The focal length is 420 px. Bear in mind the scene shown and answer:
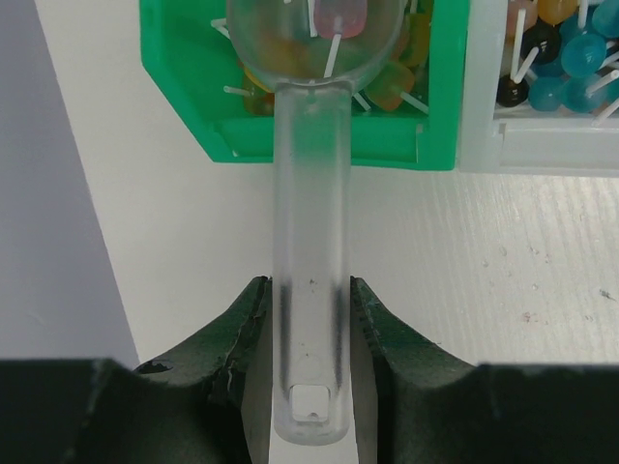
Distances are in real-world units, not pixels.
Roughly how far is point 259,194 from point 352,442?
162 millimetres

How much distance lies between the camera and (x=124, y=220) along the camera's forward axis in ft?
0.992

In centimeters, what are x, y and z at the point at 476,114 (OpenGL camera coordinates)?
(5.9, 4.2, -14.7)

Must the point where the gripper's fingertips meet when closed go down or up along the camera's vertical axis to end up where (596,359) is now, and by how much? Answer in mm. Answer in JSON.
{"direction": "down", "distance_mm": 41}

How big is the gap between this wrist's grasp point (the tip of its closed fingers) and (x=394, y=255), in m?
0.090

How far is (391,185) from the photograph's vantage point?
0.221 m

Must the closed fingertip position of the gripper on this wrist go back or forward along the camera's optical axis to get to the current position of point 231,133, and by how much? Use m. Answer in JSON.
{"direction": "forward", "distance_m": 0.060}

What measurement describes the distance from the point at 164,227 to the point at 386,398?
254 millimetres

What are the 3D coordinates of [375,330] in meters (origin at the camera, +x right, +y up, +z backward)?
(0.015, -0.022, -0.094)

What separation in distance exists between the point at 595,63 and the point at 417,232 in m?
0.105

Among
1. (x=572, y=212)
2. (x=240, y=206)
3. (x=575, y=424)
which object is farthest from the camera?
(x=240, y=206)

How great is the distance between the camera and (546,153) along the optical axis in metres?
0.160

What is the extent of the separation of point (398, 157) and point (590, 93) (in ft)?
0.248

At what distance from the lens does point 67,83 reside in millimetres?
310

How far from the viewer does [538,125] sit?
0.501ft

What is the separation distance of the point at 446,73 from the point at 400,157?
0.050 metres

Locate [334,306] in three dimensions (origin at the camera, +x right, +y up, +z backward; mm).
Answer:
(8, -23, -129)

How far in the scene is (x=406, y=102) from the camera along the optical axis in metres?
0.190

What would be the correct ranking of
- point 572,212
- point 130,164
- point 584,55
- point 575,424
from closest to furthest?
point 575,424 → point 584,55 → point 572,212 → point 130,164

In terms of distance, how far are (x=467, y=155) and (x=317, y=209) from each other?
0.246ft

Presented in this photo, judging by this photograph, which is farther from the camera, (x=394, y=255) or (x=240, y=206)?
(x=240, y=206)

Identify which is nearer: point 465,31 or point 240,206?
point 465,31

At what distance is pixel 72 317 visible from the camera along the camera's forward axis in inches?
12.67

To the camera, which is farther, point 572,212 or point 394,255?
point 394,255

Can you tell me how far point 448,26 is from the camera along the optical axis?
0.420ft

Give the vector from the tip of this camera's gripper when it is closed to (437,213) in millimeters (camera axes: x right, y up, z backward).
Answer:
(64, 30, -65)

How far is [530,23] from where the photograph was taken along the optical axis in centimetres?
16.2
